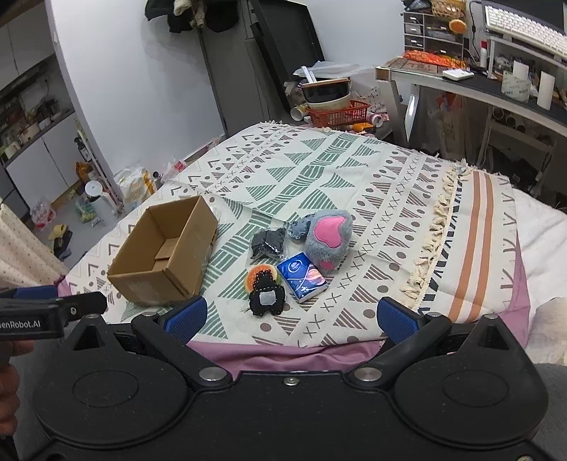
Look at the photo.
### If I'm looking through this camera, how far away is the burger toy @ (x=256, y=276)? Tell me briefly.
15.4 inches.

### Depth to the patterned bedspread @ (x=354, y=170), please. Tell me briefly.
Roughly 23.4 inches.

### From the camera, how far is the blue tissue pack @ (x=301, y=277)? Answer in a sentence.
That's 16.0 inches.

### How far is the small grey-blue felt toy @ (x=300, y=227) from where the picture was taken? Answer in a sentence.
It's roughly 18.3 inches from the lens.

### What is the depth value of the point at (x=121, y=118)? Tell me briefly.
48.2 inches from the camera.

